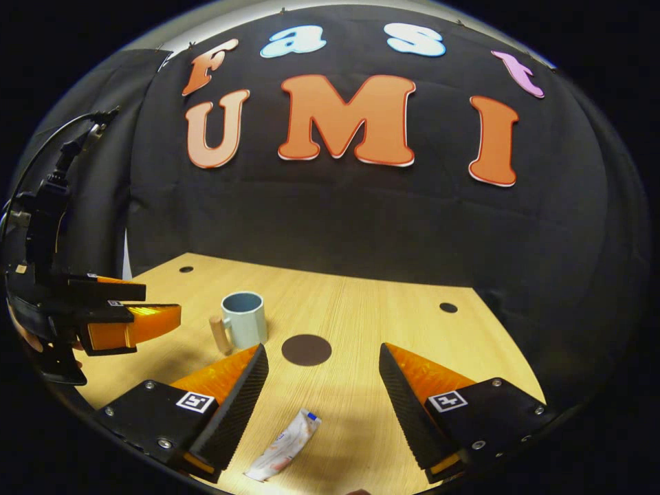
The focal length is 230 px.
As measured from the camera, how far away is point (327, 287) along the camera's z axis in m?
0.56

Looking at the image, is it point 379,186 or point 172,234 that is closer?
point 379,186

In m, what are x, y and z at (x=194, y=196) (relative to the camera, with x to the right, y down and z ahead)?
(-0.470, -0.208, 0.642)

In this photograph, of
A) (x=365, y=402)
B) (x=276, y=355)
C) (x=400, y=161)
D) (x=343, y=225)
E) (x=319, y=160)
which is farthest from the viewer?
(x=343, y=225)

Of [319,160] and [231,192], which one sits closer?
[319,160]

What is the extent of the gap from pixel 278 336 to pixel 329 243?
32.7 centimetres

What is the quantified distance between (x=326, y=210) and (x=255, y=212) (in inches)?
8.49

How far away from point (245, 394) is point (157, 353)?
34.0 centimetres

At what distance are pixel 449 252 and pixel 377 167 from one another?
0.32m

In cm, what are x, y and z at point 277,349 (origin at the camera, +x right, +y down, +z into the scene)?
(-8.8, 19.6, 32.8)

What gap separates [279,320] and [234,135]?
1.931 ft

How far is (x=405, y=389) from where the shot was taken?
0.264 feet

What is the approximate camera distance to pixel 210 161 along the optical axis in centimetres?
57.9

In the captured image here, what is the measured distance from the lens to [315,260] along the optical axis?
0.64 meters

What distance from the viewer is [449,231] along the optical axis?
1.671ft

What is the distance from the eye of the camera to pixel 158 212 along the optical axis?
2.148ft

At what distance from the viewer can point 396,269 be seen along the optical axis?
59.2 cm

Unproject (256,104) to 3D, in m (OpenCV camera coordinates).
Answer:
(-0.203, -0.470, 0.474)

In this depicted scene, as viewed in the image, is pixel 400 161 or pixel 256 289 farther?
pixel 256 289

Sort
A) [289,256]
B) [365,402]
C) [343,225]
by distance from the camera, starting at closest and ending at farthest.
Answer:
[365,402], [343,225], [289,256]

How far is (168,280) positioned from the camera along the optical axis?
1.697 feet

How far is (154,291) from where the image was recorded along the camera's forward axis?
17.46 inches

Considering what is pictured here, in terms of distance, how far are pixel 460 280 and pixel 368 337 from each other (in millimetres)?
377
